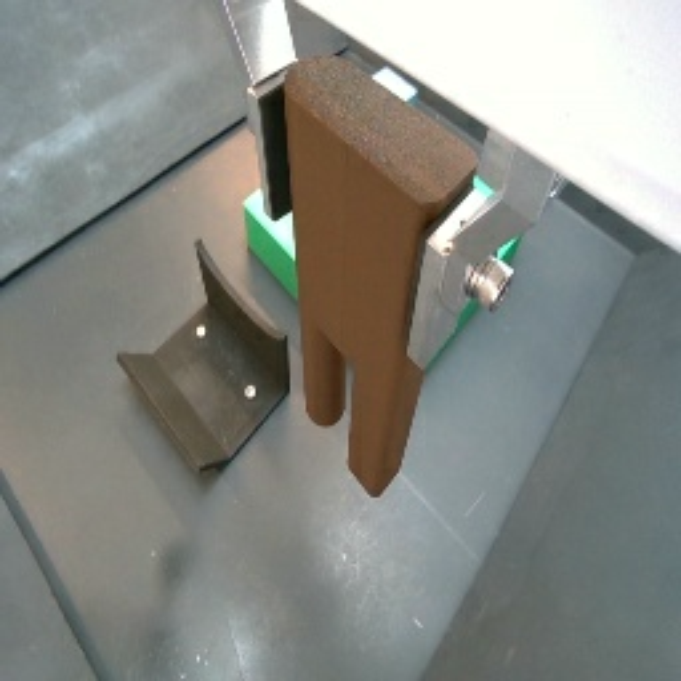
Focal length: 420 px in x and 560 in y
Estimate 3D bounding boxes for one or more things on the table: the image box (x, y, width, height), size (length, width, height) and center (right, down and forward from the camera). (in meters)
- black curved bracket: [117, 242, 173, 229], [0.120, 0.106, 0.057], [-0.126, 0.019, 0.384] m

